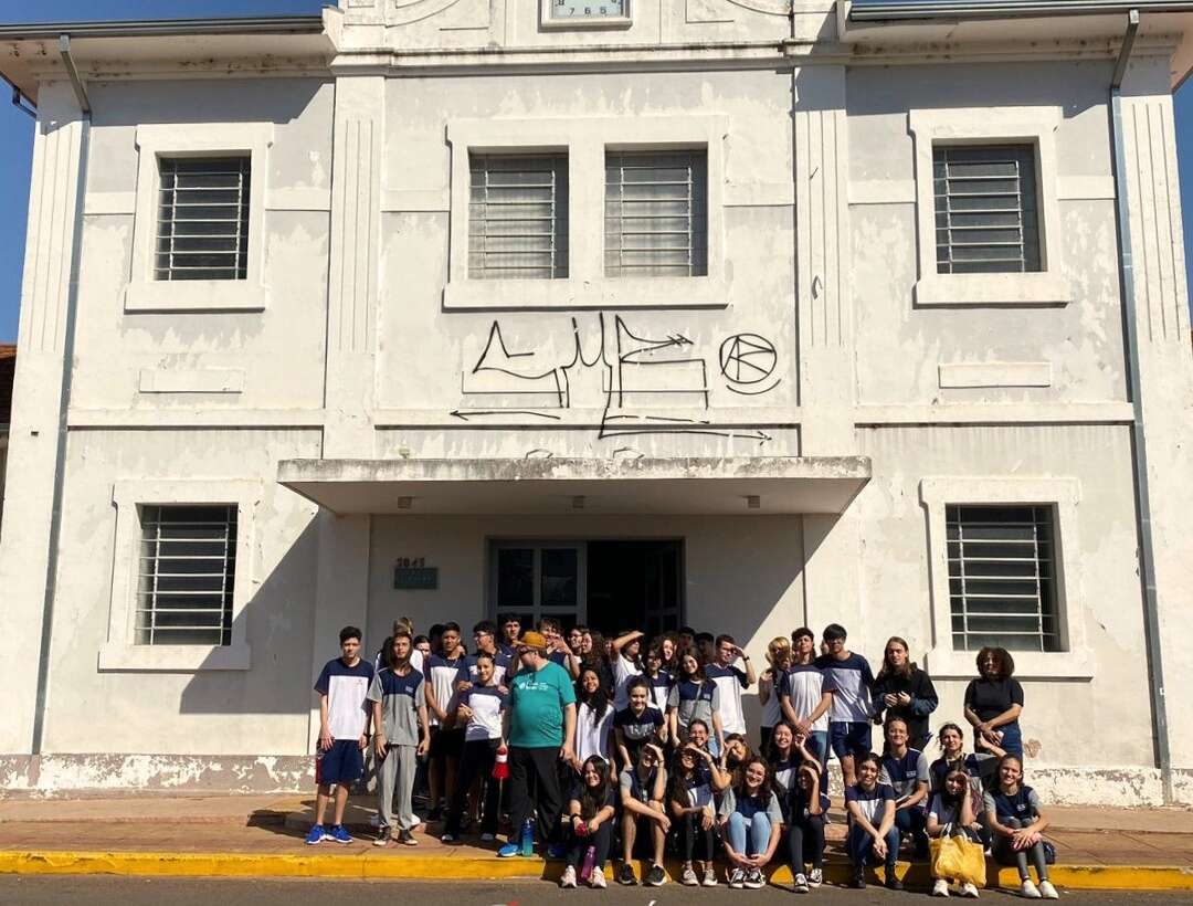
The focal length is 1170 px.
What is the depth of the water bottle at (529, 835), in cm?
833.6
